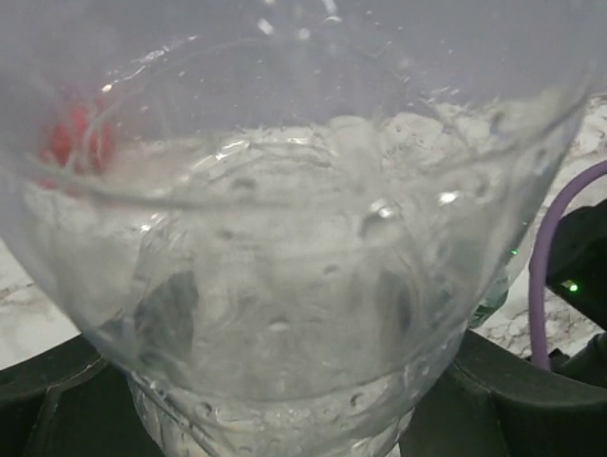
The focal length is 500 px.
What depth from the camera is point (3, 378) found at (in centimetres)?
7.8

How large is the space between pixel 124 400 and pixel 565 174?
30.27 inches

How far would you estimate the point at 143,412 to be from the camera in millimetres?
102

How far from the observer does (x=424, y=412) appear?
94mm

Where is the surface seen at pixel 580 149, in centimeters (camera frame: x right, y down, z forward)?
(43.1, -12.3, 76.6)

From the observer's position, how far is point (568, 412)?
0.043 metres

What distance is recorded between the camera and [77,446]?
74 mm

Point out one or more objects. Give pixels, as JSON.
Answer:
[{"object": "bottle", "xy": [280, 231]}]

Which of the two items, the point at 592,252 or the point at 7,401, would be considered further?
the point at 592,252

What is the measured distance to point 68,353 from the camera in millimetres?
90

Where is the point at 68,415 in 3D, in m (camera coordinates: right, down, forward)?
(-0.034, 0.027, 0.071)

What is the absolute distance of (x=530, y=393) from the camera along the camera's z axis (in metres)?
0.067

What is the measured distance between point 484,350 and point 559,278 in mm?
241

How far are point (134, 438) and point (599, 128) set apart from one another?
35.22 inches

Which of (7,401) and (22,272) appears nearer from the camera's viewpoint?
(7,401)

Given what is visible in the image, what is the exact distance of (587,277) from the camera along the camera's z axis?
0.292 m

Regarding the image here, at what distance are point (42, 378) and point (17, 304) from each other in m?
0.544

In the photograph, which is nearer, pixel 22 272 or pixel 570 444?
pixel 570 444
